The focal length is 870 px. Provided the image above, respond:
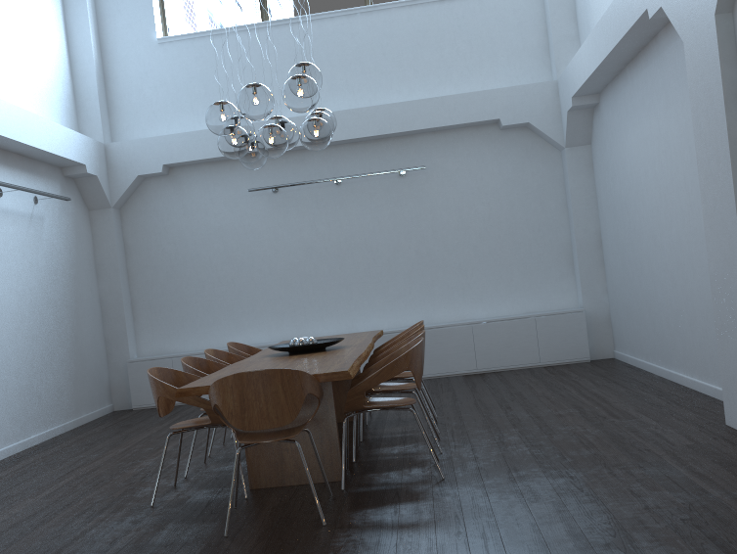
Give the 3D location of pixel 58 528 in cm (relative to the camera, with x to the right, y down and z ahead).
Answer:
(-181, 147, 495)

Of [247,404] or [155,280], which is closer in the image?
[247,404]

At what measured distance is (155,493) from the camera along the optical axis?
525cm

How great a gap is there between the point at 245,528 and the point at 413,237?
6.72 metres

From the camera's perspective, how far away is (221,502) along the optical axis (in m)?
5.15

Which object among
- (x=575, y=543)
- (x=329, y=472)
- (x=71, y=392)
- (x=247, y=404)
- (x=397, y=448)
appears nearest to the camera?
(x=575, y=543)

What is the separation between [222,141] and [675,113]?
3.68 m

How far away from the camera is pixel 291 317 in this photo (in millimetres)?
10945

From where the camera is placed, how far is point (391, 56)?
1089 centimetres

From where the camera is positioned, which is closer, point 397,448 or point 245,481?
point 245,481

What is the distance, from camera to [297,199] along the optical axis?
11.0 m

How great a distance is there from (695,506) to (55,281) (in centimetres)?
746

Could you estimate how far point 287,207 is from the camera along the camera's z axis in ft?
35.9

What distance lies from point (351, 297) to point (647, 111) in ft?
14.3

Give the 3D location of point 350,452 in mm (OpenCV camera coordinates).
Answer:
(-132, 1281, 6292)

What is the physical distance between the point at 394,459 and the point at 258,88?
2.61 meters

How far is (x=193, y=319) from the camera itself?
36.1ft

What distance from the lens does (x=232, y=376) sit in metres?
4.43

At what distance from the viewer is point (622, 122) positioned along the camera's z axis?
29.2ft

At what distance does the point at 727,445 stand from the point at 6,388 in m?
6.26

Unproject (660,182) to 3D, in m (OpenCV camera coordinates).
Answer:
(2.57, -0.83, 7.81)

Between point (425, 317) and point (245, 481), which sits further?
point (425, 317)

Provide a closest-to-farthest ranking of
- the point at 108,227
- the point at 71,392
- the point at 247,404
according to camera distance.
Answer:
the point at 247,404 → the point at 71,392 → the point at 108,227
